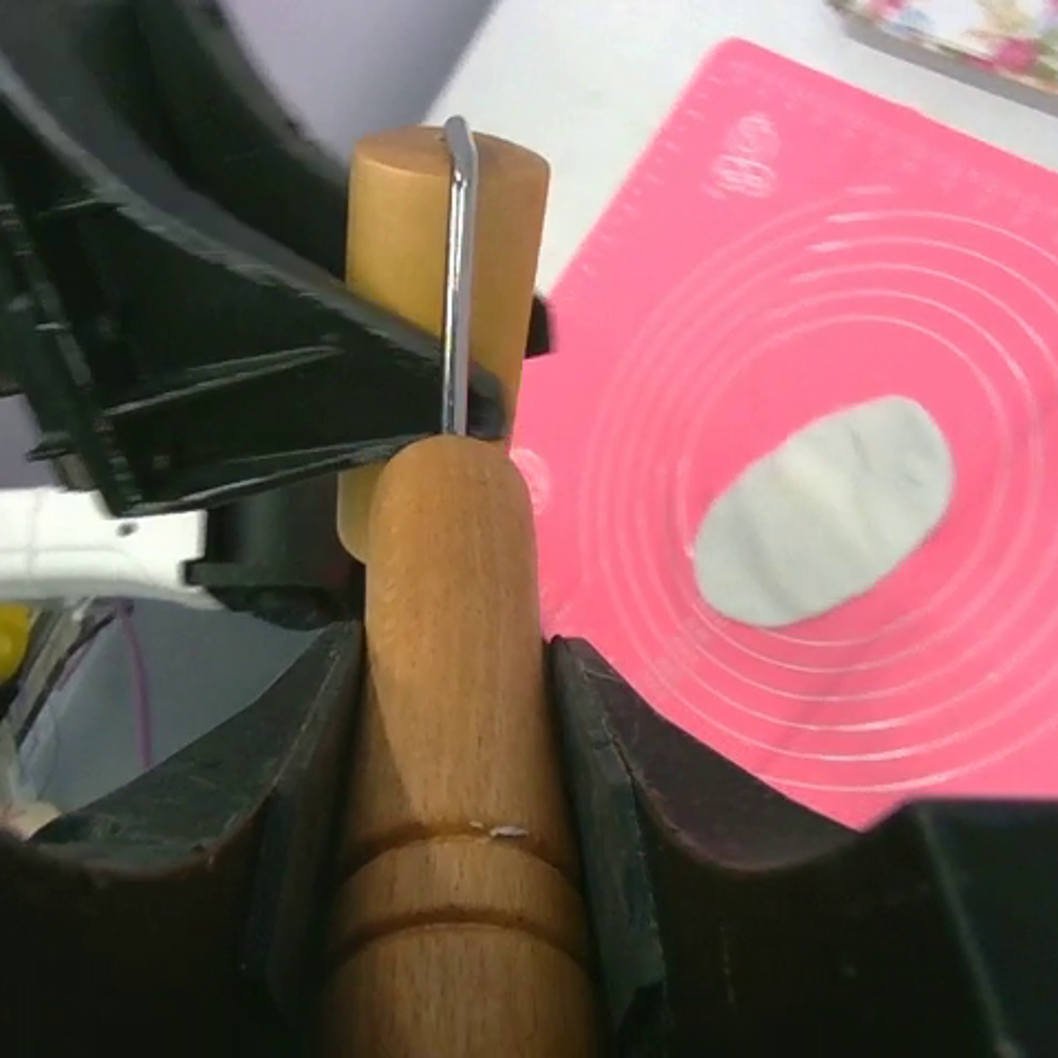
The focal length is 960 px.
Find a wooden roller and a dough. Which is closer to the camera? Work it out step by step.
Wooden roller: pixel (393, 247), depth ≈ 18.3 cm
Dough: pixel (827, 512), depth ≈ 41.4 cm
Compare the depths: 18.3 < 41.4
Closer: wooden roller
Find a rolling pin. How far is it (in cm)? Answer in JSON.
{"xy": [457, 975], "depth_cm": 8.6}
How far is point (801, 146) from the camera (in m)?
0.458
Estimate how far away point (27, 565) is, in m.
0.463
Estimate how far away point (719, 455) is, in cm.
45.8
